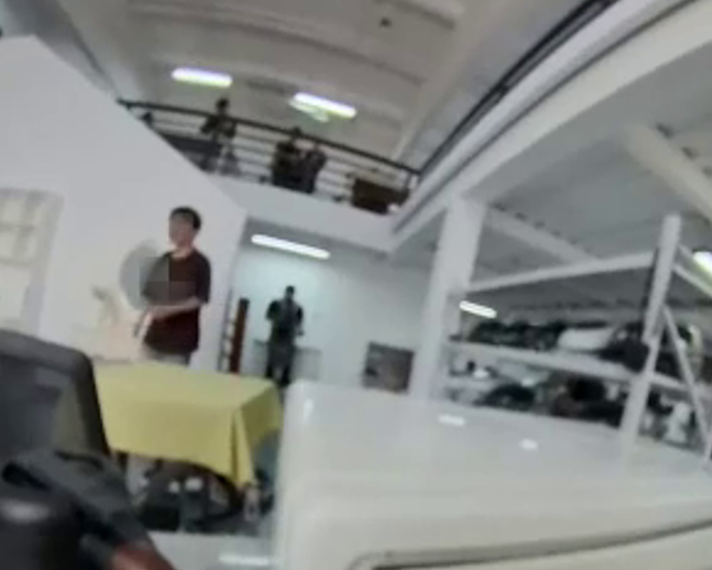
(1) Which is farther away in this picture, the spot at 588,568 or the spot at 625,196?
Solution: The spot at 625,196
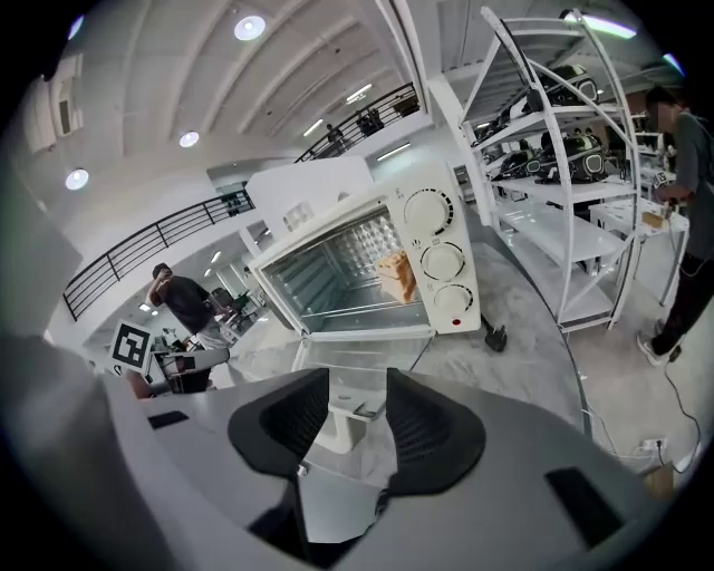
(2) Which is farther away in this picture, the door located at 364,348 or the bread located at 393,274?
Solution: The door
